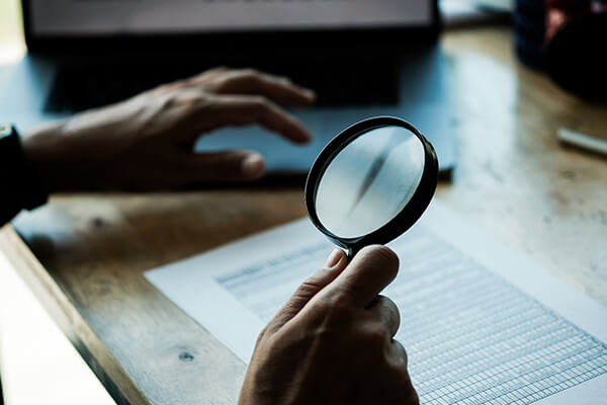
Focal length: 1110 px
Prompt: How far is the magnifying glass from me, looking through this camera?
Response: 60.2 centimeters

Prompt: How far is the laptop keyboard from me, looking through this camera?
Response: 94.1 centimeters

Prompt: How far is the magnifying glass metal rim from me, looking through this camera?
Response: 56.7 centimeters

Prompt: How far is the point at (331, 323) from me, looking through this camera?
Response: 54.7 centimeters

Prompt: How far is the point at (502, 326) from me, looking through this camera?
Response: 63.3 centimeters

